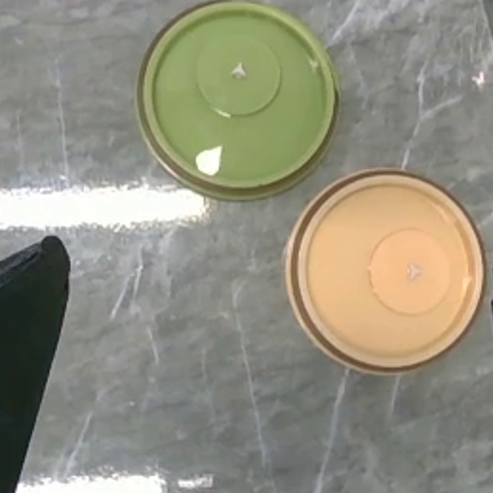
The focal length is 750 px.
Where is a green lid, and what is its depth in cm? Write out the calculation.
Position in the image: (236, 88)
Opposite edges: (139, 100), (337, 100)
Size in the image = 337 − 139 = 198 px
Physical size ≈ 10.9 cm
Distance = focal length × physical size / size in the image = 750 × 10.9 / 198 = 41.3 cm
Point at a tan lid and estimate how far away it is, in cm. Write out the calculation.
Position in the image: (383, 256)
Opposite edges: (314, 201), (455, 342)
Size in the image = √((455 − 314)² + (342 − 201)²) = 199 px
Physical size ≈ 11.0 cm
Distance = focal length × physical size / size in the image = 750 × 11.0 / 199 = 41.5 cm
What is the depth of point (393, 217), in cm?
42.0
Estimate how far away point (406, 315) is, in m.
0.412
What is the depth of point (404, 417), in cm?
41.6
